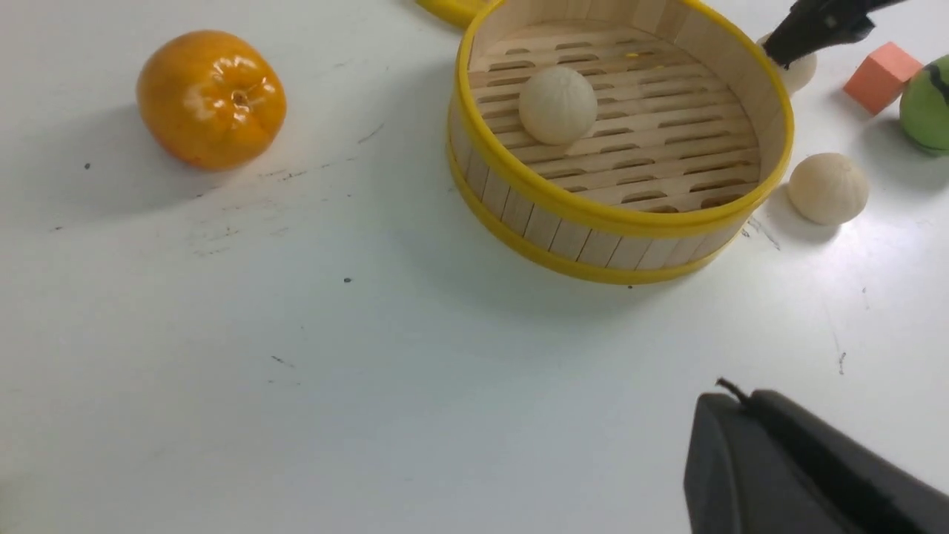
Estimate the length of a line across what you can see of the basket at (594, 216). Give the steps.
Real size ≈ 21.4 cm
Edge pixels: (448, 142), (792, 142)
Size in the image = 792 - 448 = 344 px
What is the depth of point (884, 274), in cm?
46.8
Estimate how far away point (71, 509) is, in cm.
31.3
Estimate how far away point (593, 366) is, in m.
0.390
